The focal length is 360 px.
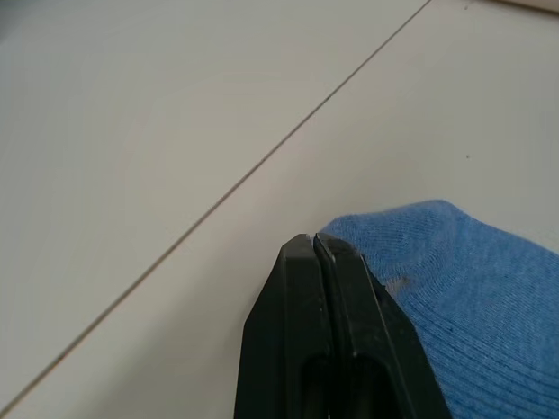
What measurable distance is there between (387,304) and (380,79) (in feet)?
0.515

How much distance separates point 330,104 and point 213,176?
71 mm

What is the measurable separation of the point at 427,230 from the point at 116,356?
4.29 inches

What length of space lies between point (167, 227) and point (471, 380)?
0.379 feet

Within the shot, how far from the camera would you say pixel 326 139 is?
0.169m

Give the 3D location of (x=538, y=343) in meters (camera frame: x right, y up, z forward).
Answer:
(0.071, -0.037, 0.095)

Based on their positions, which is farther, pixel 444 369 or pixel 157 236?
pixel 157 236

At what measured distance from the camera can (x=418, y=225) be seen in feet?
0.365

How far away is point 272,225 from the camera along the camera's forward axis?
144mm

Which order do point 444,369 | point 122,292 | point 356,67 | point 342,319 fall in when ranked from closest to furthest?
point 342,319, point 444,369, point 122,292, point 356,67

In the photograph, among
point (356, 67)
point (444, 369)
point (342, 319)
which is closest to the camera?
point (342, 319)

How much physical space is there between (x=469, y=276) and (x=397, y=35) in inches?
6.49

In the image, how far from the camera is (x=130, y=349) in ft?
0.385

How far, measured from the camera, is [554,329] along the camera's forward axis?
9.8 cm

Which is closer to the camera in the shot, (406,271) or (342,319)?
(342,319)

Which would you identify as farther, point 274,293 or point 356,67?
point 356,67

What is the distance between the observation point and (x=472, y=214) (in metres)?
0.131

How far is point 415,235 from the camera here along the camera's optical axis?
11.1 centimetres

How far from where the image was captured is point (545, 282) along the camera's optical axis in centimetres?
10.8

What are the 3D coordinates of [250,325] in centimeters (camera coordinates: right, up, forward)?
(-0.5, -2.0, 6.2)

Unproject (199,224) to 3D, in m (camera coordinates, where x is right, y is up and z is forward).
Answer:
(-0.033, -0.006, 0.146)

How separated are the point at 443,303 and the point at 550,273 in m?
0.038

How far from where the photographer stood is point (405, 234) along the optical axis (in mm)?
111
